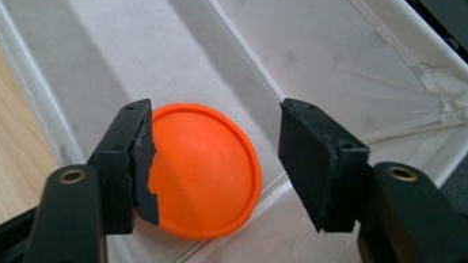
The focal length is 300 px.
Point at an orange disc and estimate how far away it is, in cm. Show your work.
Position in the image: (205, 171)
Edge pixels: (204, 106), (204, 237)
Apparent span = 237 - 106 = 131 px
True span ≈ 13.4 cm
Depth = focal length * true span / apparent span = 300 * 13.4 / 131 = 30.7 cm
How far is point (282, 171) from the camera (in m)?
0.36
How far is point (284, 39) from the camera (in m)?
0.36
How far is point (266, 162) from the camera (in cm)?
35.8
